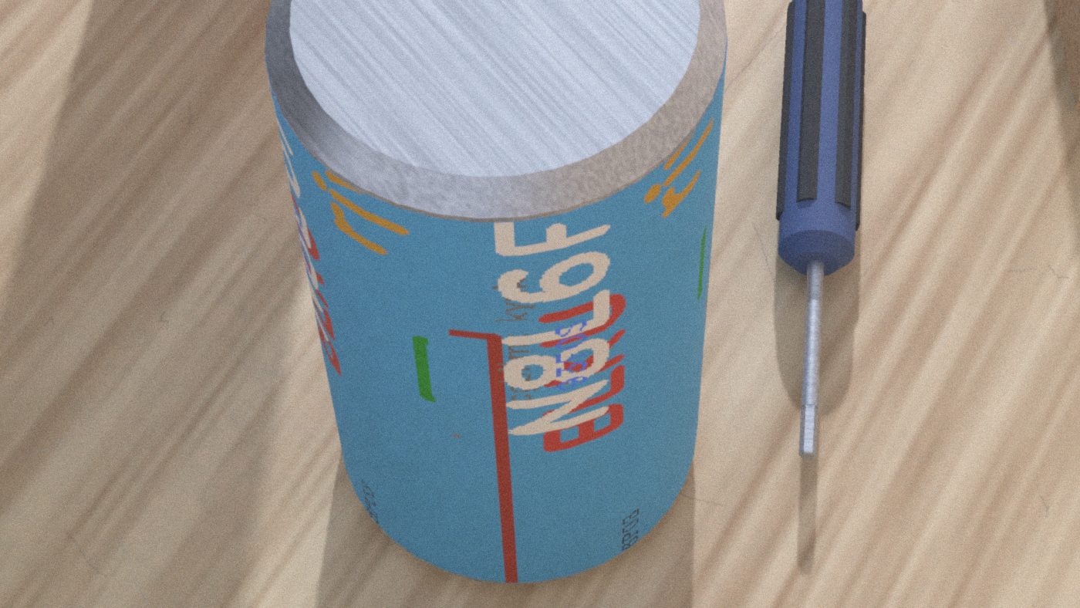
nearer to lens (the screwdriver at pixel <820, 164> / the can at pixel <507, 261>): the can
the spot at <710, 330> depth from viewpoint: 430 millimeters
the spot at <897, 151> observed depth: 452 millimeters
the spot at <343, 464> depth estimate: 416 millimeters
